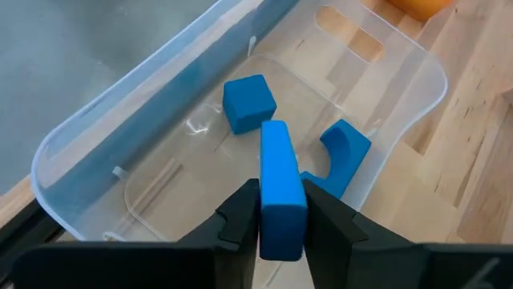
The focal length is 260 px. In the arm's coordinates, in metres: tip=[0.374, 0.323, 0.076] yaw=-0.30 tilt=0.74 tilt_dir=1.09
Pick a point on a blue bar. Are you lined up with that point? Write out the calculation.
Blue bar: pixel (280, 189)
Where the gripper would land, going straight down: (282, 192)
Error right in the picture ≈ -0.006 m
Error up in the picture ≈ -0.004 m
Picture right, in the arm's axes = (cos(yaw), sin(yaw)) = (cos(-0.30), sin(-0.30)) = (0.955, -0.296)
Picture up, in the arm's axes = (-sin(yaw), cos(yaw)) = (0.296, 0.955)
Move = error right · picture right + error up · picture up = -0.006 · (0.955, -0.296) + (-0.004) · (0.296, 0.955) = (-0.007, -0.002) m
New position = tip + move = (0.374, 0.323) + (-0.007, -0.002) = (0.367, 0.321) m
Distance to move = √((-0.007)² + (-0.002)²) = 0.007 m
Lined up (within 0.02 m)? 0.007 < 0.02, so yes
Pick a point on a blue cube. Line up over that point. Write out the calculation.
Blue cube: pixel (249, 102)
Where the gripper would land, going straight down: (282, 192)
Error right in the picture ≈ -0.009 m
Error up in the picture ≈ 0.072 m
Picture right, in the arm's axes = (cos(yaw), sin(yaw)) = (cos(-0.30), sin(-0.30)) = (0.955, -0.296)
Picture up, in the arm's axes = (-sin(yaw), cos(yaw)) = (0.296, 0.955)
Move = error right · picture right + error up · picture up = -0.009 · (0.955, -0.296) + 0.072 · (0.296, 0.955) = (0.013, 0.071) m
New position = tip + move = (0.374, 0.323) + (0.013, 0.071) = (0.387, 0.394) m
Distance to move = √(0.013² + 0.071²) = 0.072 m
Lined up before moving (within 0.02 m)? 0.072 ≥ 0.02, so no
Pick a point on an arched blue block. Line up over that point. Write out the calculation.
Arched blue block: pixel (341, 152)
Where the gripper would land, going straight down: (282, 192)
Error right in the picture ≈ 0.063 m
Error up in the picture ≈ 0.045 m
Picture right, in the arm's axes = (cos(yaw), sin(yaw)) = (cos(-0.30), sin(-0.30)) = (0.955, -0.296)
Picture up, in the arm's axes = (-sin(yaw), cos(yaw)) = (0.296, 0.955)
Move = error right · picture right + error up · picture up = 0.063 · (0.955, -0.296) + 0.045 · (0.296, 0.955) = (0.073, 0.024) m
New position = tip + move = (0.374, 0.323) + (0.073, 0.024) = (0.447, 0.347) m
Distance to move = √(0.073² + 0.024²) = 0.077 m
Lined up before moving (within 0.02 m)? 0.077 ≥ 0.02, so no
